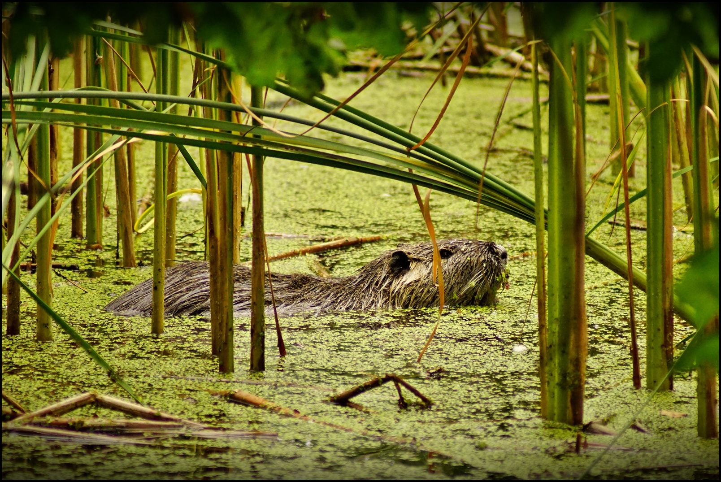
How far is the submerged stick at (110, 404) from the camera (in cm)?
857.7
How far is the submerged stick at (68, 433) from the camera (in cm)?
829.8
